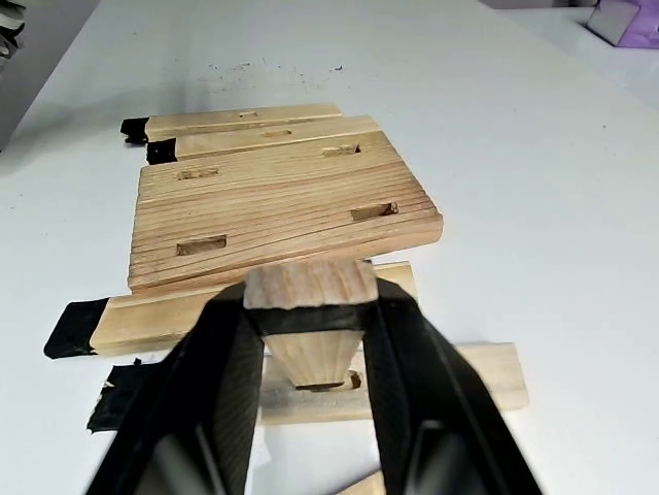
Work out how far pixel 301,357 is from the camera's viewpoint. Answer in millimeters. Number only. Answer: 100
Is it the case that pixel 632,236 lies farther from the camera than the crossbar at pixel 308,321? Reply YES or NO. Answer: YES.
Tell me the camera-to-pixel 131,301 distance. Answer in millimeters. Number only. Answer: 198
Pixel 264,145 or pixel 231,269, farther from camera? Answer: pixel 264,145
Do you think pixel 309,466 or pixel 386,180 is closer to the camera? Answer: pixel 309,466
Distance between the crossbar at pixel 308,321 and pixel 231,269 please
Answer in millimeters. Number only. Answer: 148
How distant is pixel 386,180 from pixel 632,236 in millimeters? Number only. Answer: 205
